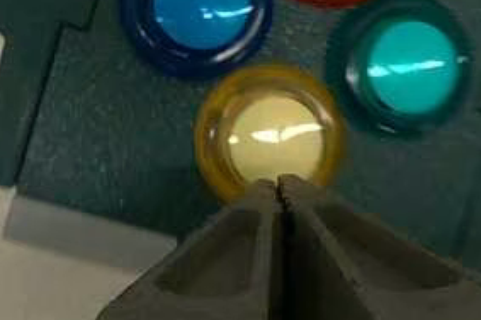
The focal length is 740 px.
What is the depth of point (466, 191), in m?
0.17
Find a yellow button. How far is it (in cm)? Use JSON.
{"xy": [272, 140], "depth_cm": 15.4}
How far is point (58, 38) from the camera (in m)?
0.16
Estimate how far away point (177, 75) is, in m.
0.16
